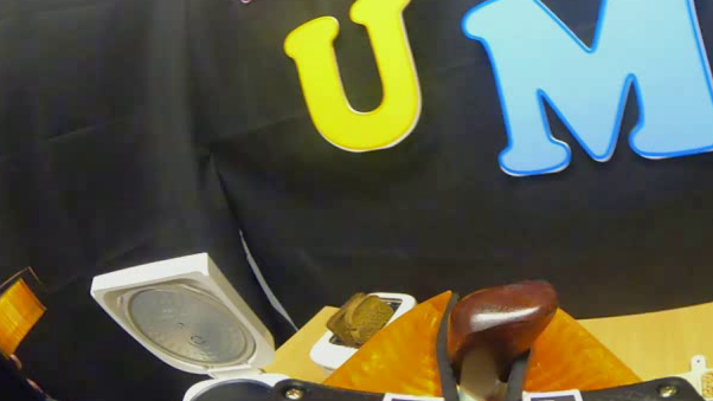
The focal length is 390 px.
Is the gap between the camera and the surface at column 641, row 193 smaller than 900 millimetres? yes
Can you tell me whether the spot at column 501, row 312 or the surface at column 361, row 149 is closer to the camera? the spot at column 501, row 312
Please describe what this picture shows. The picture shows a gripper with orange fingers around a glossy dark brown object, in front of an open white appliance, a small white container with brown contents, and a black cloth backdrop bearing large colourful letters.
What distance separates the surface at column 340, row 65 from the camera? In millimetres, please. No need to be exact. 644 millimetres
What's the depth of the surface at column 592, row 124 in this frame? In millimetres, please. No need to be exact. 402 millimetres
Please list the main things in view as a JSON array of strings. ["yellow letter U", "blue letter M", "black cloth backdrop", "open white appliance with a round grey plate", "white container with brown contents", "glossy dark brown object", "orange gripper fingers", "light wooden surface"]
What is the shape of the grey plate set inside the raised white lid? The grey plate is round.
